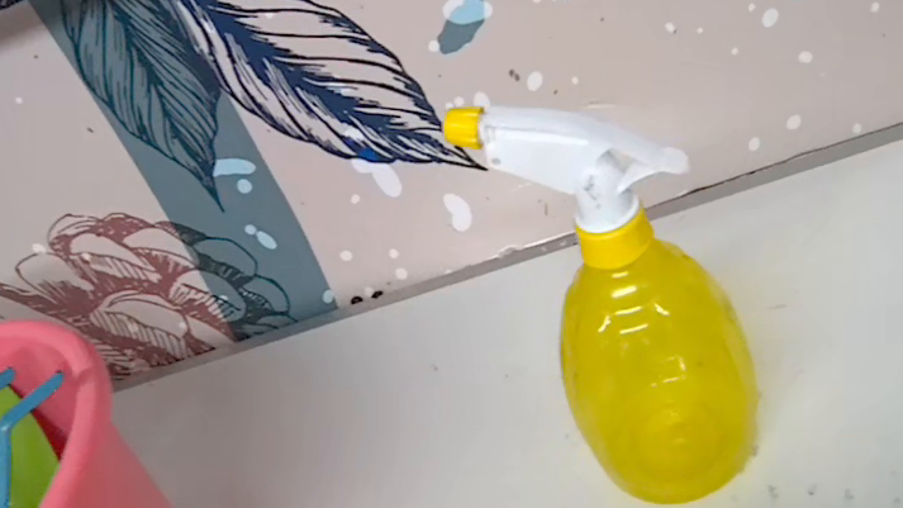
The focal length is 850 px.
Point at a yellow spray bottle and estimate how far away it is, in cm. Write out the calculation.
Position in the image: (660, 379)
Edges: (549, 110), (720, 485)
Apparent size = sqrt((720 - 549)^2 + (485 - 110)^2) = 412 px
Actual size: about 18.3 cm
Depth = focal length * actual size / apparent size = 850 * 18.3 / 412 = 37.8 cm
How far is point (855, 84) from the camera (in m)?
0.589
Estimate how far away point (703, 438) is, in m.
0.382
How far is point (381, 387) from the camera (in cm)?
54.5
